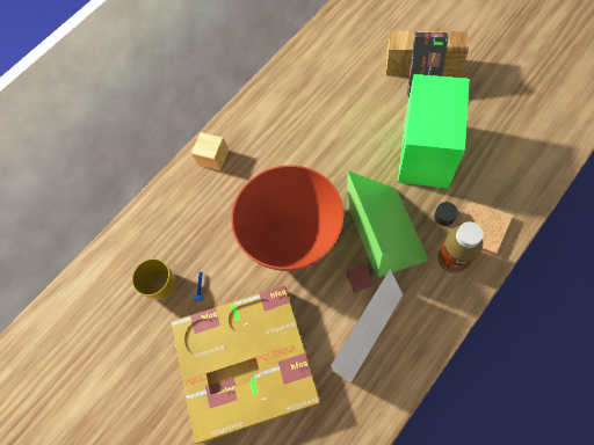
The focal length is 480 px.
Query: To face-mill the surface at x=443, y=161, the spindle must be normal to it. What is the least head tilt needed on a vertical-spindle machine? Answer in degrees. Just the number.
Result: 90
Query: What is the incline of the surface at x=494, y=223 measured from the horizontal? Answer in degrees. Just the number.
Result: 11
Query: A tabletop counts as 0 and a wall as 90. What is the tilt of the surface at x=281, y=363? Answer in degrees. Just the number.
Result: 0
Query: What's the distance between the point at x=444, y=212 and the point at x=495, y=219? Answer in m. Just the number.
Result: 0.076
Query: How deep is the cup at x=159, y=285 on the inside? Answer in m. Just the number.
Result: 0.042
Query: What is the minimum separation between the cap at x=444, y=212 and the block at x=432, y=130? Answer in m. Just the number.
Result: 0.033
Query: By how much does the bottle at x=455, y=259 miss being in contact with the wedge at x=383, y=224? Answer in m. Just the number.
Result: 0.013
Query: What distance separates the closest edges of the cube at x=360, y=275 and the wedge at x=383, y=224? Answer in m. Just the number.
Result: 0.012
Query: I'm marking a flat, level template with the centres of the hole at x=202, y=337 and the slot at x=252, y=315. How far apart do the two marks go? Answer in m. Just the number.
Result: 0.072
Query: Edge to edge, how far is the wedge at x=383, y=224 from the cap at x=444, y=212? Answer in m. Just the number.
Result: 0.034
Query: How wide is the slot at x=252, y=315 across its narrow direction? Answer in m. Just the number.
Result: 0.037
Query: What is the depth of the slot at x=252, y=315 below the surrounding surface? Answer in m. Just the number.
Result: 0.004
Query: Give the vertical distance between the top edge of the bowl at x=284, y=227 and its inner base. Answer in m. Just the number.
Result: 0.080
